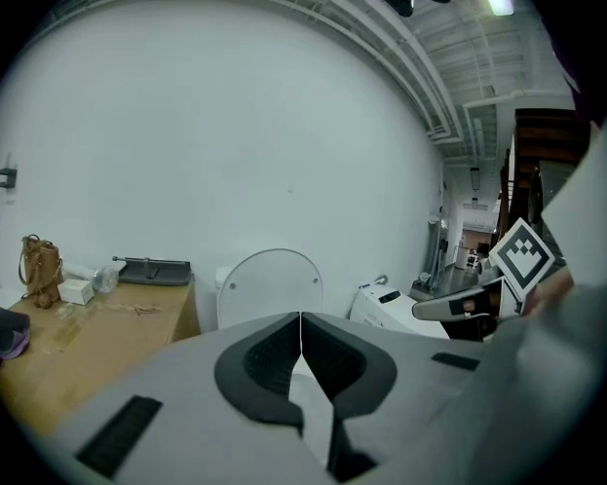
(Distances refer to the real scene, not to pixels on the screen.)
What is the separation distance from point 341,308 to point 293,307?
64.4 cm

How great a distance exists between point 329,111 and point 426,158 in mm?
1692

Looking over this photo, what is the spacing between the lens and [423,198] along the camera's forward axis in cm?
147.8

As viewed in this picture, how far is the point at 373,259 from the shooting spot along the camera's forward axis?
1071 millimetres

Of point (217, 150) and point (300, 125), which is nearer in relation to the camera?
point (217, 150)

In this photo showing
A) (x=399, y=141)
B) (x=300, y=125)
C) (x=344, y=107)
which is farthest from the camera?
(x=399, y=141)

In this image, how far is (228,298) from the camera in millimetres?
375

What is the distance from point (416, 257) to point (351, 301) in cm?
122.1

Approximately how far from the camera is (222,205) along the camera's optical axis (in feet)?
1.742

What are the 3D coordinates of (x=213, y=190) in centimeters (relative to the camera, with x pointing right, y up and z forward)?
(-34.9, 20.5, 50.4)

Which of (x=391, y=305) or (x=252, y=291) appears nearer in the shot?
(x=252, y=291)

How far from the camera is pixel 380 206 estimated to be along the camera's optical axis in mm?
1014

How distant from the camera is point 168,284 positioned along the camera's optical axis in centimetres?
39.8

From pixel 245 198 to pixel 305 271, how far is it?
382 mm

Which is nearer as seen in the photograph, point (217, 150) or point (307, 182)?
point (217, 150)

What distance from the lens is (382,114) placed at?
35.73 inches

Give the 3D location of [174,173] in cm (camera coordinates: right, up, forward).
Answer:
(-48.3, 26.0, 41.6)

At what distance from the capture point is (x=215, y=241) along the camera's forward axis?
541mm

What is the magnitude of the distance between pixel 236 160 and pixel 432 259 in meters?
2.707

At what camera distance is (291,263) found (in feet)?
1.552

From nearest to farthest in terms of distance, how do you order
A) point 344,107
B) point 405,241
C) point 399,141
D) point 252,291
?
point 252,291 → point 344,107 → point 399,141 → point 405,241

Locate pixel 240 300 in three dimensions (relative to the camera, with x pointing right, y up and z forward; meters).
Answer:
(-0.183, -0.170, 0.393)

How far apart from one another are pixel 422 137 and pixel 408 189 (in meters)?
0.980
